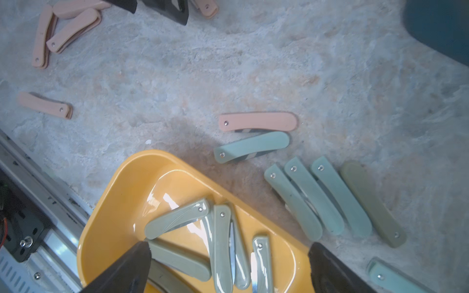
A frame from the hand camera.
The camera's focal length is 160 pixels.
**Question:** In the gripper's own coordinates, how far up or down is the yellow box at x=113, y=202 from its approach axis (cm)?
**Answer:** 4.3 cm down

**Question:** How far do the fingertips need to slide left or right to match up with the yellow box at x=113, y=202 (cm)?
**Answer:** 13.2 cm left

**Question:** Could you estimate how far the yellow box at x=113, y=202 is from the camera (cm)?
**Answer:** ~19.0 cm

